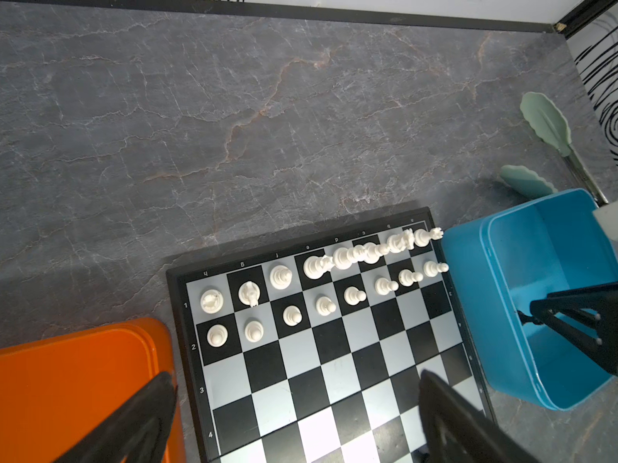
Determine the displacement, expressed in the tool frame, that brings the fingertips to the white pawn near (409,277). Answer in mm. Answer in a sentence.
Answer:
In gripper coordinates, the offset from the fingertips to the white pawn near (409,277) is 114 millimeters to the right, 63 millimeters down and 151 millimeters forward.
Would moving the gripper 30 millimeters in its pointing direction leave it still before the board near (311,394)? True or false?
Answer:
true
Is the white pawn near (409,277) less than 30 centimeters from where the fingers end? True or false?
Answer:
true
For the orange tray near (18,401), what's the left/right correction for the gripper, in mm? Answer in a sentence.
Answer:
The sideways correction needed to align the end effector with the orange tray near (18,401) is 198 millimeters to the left.
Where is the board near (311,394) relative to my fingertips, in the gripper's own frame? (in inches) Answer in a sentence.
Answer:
In the gripper frame, the offset from the fingertips to the board near (311,394) is 0.5 inches to the right, 5.1 inches down and 3.2 inches forward.
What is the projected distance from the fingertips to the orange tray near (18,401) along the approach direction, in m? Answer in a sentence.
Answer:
Along the gripper's pointing direction, the orange tray near (18,401) lies ahead of the fingertips by 0.057 meters.
